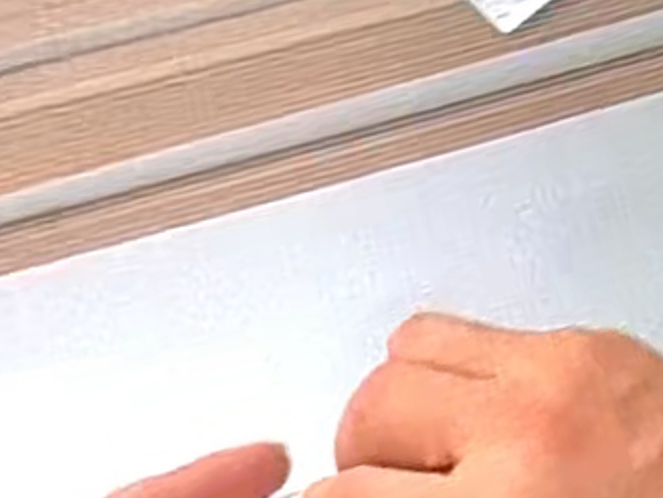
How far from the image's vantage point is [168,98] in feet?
2.355

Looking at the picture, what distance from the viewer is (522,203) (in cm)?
76.7

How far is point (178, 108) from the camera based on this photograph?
719mm

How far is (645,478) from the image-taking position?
25.0cm

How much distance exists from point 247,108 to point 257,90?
0.040ft

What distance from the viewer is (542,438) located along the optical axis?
254 mm

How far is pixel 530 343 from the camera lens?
10.92 inches

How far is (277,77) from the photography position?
2.348ft

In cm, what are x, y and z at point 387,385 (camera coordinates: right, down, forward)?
(1.3, 3.0, 28.9)

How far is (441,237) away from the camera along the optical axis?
0.791 m

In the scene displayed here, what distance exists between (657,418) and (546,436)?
2.6 cm

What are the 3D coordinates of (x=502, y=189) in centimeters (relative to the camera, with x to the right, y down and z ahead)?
(10.4, -3.6, 76.5)

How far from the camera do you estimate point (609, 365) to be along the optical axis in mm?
271

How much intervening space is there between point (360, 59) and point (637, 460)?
18.87 inches

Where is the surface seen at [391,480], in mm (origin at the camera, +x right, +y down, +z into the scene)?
(13, 49, 275)
